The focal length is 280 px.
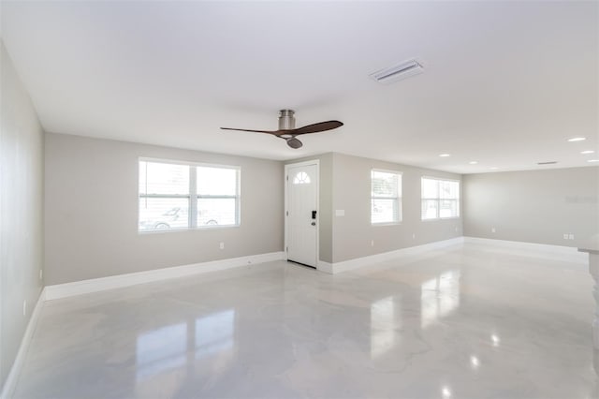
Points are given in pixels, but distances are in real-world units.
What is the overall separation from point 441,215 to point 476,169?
164cm

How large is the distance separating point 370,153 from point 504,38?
3.87 m

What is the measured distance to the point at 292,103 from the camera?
2746 mm

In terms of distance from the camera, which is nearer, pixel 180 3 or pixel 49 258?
pixel 180 3

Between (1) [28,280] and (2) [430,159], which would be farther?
(2) [430,159]

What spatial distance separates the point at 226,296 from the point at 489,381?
3092mm

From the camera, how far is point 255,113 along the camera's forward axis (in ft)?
10.1

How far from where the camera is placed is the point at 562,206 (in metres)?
7.54

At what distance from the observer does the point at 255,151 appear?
528cm

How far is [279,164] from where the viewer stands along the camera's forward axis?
255 inches

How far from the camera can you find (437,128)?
3678 mm

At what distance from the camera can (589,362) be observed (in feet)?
7.86

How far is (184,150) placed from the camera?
5.12 m

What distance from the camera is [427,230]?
7805mm

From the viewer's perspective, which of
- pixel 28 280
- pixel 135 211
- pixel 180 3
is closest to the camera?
pixel 180 3

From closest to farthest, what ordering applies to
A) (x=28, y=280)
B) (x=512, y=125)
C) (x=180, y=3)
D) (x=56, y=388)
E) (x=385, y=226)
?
(x=180, y=3)
(x=56, y=388)
(x=28, y=280)
(x=512, y=125)
(x=385, y=226)

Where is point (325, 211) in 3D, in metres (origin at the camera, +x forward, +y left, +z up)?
(5.52, -0.50, -0.23)

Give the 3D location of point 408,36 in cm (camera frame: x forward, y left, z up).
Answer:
(166, -64, 95)

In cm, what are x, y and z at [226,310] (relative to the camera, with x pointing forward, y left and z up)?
(351, 91, -137)

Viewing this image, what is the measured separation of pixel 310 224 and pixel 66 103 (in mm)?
4197

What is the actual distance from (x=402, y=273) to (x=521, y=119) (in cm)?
312

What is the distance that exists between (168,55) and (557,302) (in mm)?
5237
